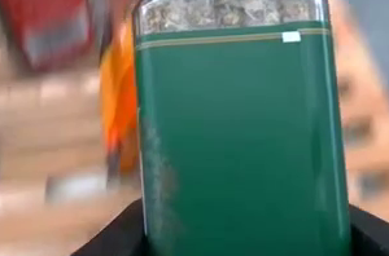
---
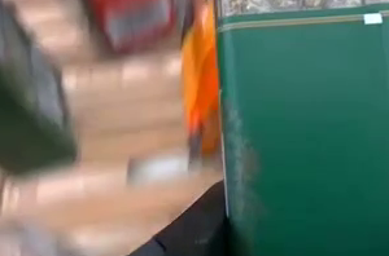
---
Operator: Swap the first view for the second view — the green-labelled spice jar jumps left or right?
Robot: Right.
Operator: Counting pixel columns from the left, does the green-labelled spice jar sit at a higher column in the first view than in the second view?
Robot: No.
